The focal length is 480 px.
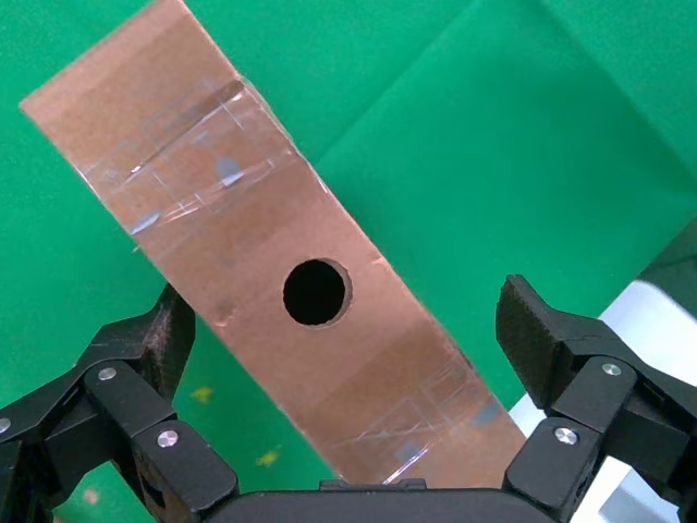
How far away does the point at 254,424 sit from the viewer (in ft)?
1.243

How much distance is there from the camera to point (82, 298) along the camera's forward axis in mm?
337

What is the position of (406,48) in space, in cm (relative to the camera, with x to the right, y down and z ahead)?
(4.4, -16.5, 37.2)

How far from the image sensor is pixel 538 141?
1.326ft

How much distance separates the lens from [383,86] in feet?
1.218

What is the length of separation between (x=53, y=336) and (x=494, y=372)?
1.171 feet

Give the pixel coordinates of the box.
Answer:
(234, 218)

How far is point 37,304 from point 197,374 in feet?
0.420

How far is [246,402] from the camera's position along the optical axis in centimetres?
37.5

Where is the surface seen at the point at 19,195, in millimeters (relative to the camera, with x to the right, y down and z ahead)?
(-234, -47, 319)

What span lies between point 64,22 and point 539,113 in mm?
366

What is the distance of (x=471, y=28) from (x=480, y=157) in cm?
10.0

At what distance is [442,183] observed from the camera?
389mm

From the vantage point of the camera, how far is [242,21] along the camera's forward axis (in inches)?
13.44

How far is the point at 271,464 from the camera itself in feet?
1.266
